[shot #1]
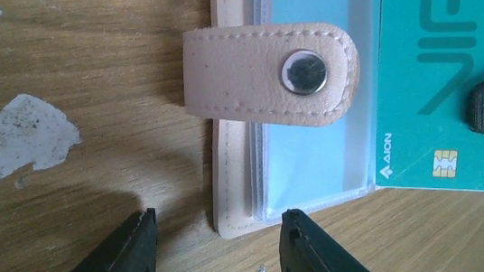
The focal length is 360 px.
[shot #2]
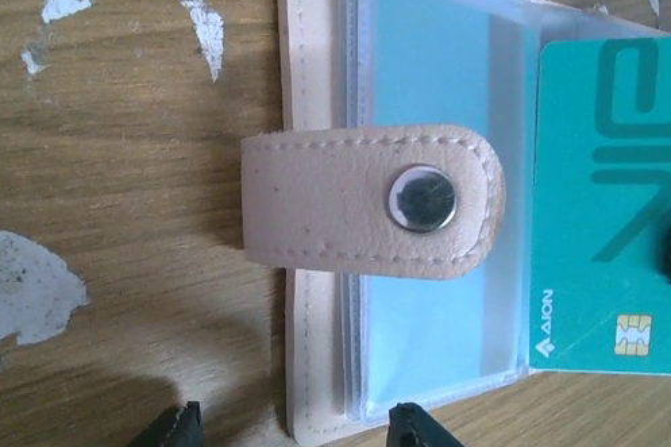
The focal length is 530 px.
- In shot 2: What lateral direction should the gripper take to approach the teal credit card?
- Right
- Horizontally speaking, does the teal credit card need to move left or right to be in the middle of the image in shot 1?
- Left
